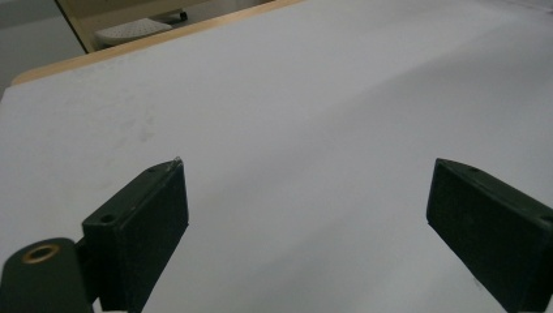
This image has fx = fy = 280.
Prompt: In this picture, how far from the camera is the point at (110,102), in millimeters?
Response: 291 millimeters

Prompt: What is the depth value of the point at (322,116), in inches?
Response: 10.0 inches

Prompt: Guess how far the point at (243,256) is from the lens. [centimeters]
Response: 17.0 centimeters

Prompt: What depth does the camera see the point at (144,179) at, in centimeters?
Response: 8.4 centimeters

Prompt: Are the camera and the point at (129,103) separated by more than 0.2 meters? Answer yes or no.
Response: Yes

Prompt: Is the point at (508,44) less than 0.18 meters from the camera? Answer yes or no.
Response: No

